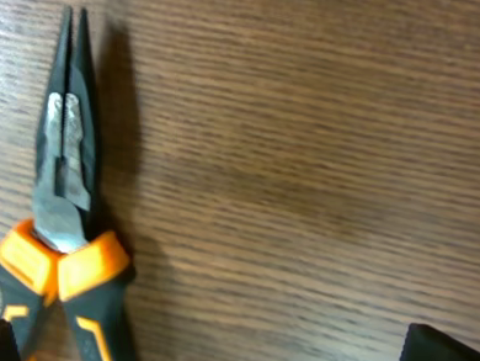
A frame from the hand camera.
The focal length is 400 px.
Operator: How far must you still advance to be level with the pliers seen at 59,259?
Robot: 25 mm.
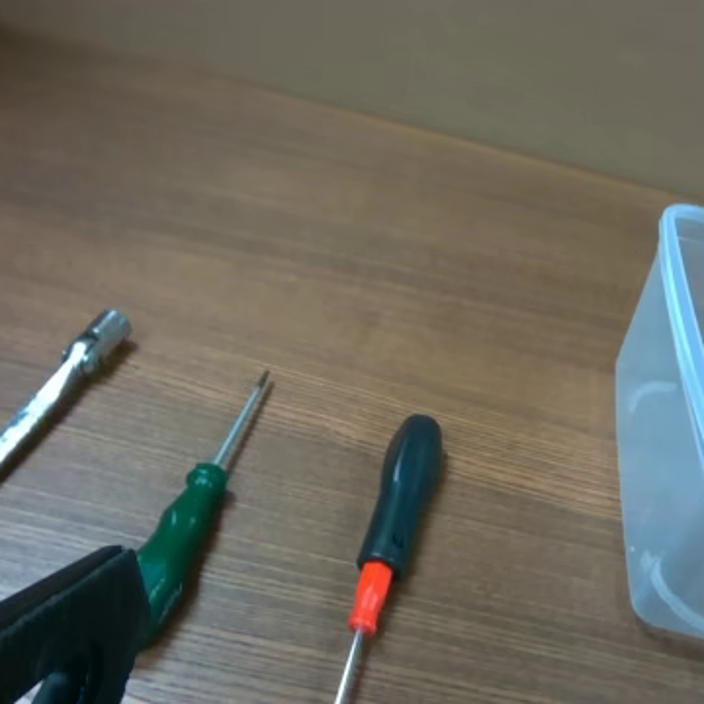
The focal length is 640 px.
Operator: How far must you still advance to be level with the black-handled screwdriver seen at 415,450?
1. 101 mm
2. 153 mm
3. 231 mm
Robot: 2
